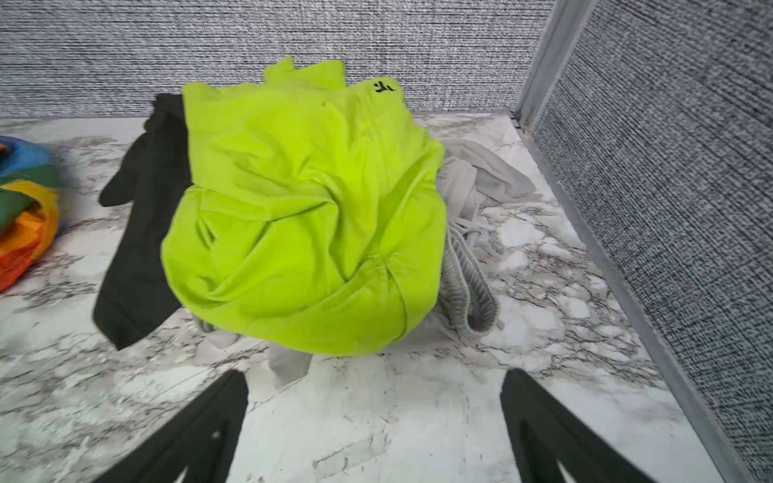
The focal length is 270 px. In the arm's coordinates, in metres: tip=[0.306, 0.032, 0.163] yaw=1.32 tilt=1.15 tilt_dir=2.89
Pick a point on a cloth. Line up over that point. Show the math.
Cloth: at (302, 248)
Spot straight below the gripper: (370, 431)
Error right in the picture: about -0.055 m
Error up in the picture: about 0.107 m
Picture right, in the arm's axes = (cos(yaw), sin(yaw)) = (cos(1.32), sin(1.32)) = (0.248, 0.969)
Picture up, in the arm's axes = (-sin(yaw), cos(yaw)) = (-0.969, 0.248)
Move = error right * picture right + error up * picture up = -0.055 * (0.248, 0.969) + 0.107 * (-0.969, 0.248) = (-0.117, -0.027) m
Goal = tip + move = (0.306, 0.032) + (-0.117, -0.027) = (0.189, 0.005) m
Distance to move = sqrt((-0.117)^2 + (-0.027)^2) = 0.120 m
Already lined up (within 0.02 m)? 0.120 >= 0.02, so no
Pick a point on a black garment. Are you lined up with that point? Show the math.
Black garment: at (135, 299)
Spot straight below the gripper: (370, 431)
Error right in the picture: about -0.233 m
Error up in the picture: about 0.101 m
Picture right, in the arm's axes = (cos(yaw), sin(yaw)) = (cos(1.32), sin(1.32)) = (0.248, 0.969)
Picture up, in the arm's axes = (-sin(yaw), cos(yaw)) = (-0.969, 0.248)
Move = error right * picture right + error up * picture up = -0.233 * (0.248, 0.969) + 0.101 * (-0.969, 0.248) = (-0.156, -0.201) m
Goal = tip + move = (0.306, 0.032) + (-0.156, -0.201) = (0.150, -0.169) m
Distance to move = sqrt((-0.156)^2 + (-0.201)^2) = 0.254 m
Lined up (within 0.02 m)? 0.254 >= 0.02, so no
